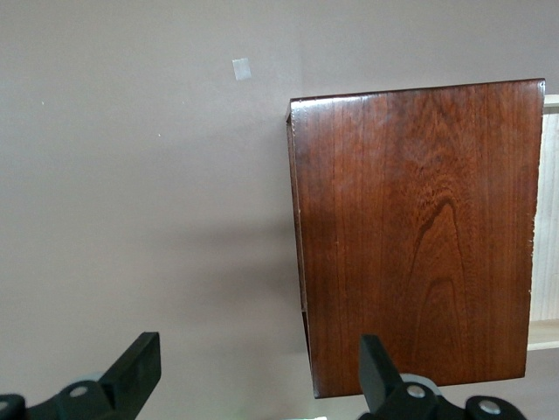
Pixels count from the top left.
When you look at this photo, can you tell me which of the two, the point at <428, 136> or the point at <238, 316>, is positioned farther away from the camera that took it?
The point at <238, 316>

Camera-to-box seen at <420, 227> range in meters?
About 0.36 m

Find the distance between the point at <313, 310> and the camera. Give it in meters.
About 0.38 m

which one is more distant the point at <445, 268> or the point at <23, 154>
The point at <23, 154>

